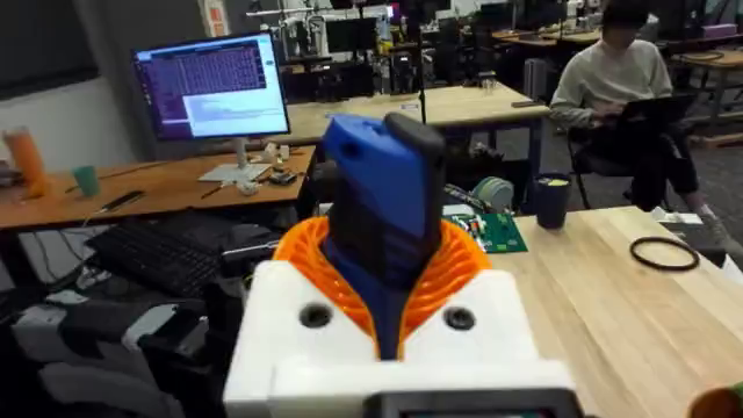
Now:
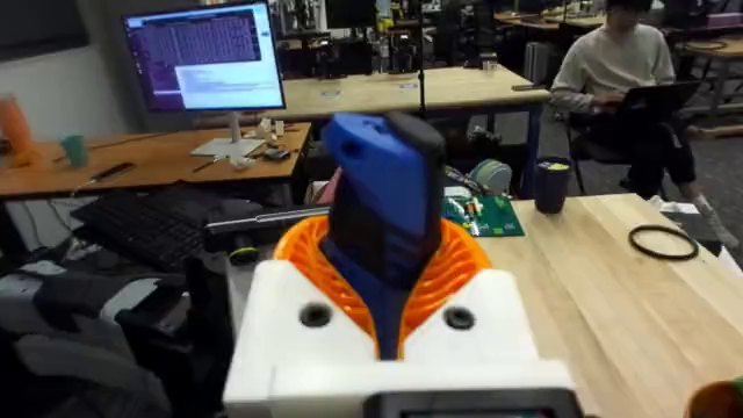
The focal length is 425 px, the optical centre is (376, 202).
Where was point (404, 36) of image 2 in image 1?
[404, 58]
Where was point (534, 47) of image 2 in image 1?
[533, 63]
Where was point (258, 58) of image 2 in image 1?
[263, 86]
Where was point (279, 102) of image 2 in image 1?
[284, 127]
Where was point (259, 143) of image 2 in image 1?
[265, 167]
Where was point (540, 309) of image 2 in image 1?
[545, 323]
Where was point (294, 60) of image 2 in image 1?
[297, 85]
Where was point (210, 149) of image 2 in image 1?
[218, 174]
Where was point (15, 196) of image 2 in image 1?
[28, 228]
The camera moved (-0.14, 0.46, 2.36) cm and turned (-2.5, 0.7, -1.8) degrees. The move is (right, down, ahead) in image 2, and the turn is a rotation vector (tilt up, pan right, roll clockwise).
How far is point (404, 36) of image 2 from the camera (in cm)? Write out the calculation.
Same point in image 1: (404, 58)
Lens distortion: small
With the camera's turn undone = (404, 58) rotated by (2.5, -0.7, 1.8) degrees = (404, 38)
Parallax in y = 38 - 36 = 2 px, too small to triangulate
Depth by eye: about 350.2 cm
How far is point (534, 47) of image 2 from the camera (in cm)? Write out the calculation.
Same point in image 1: (533, 63)
Lens distortion: small
With the camera's turn undone = (533, 63) rotated by (2.5, -0.7, 1.8) degrees = (534, 48)
Parallax in y = 48 - 47 = 1 px, too small to triangulate
Depth by eye: about 453.1 cm
